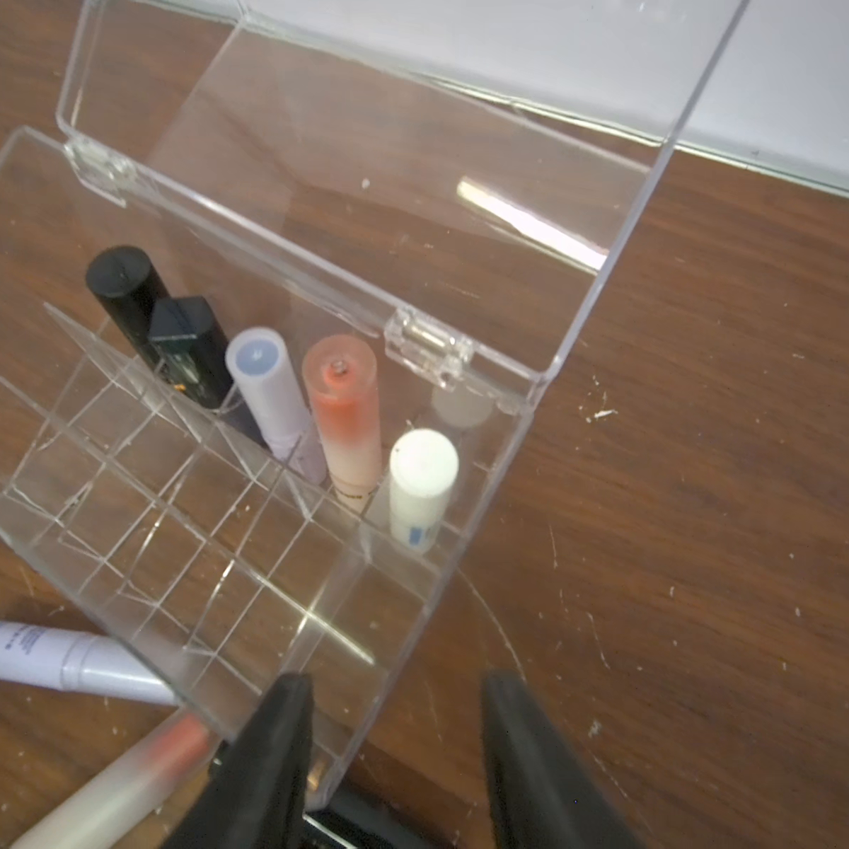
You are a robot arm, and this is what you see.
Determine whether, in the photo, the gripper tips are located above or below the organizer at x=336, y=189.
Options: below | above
below
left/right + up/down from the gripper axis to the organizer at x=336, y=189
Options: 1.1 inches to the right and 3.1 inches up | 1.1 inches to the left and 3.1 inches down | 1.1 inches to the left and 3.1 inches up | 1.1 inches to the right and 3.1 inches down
1.1 inches to the left and 3.1 inches up
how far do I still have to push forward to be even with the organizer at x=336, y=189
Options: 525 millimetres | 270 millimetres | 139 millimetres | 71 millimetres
270 millimetres
